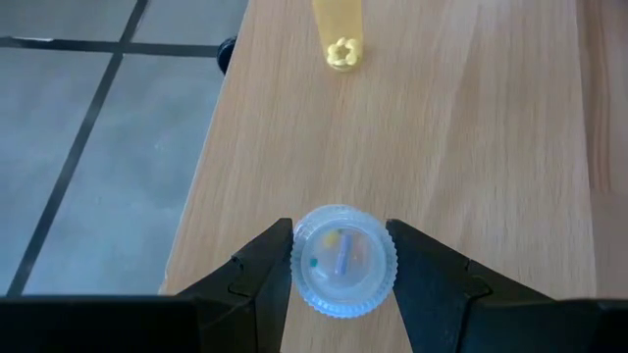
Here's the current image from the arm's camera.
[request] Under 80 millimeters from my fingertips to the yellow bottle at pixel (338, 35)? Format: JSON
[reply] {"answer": false}
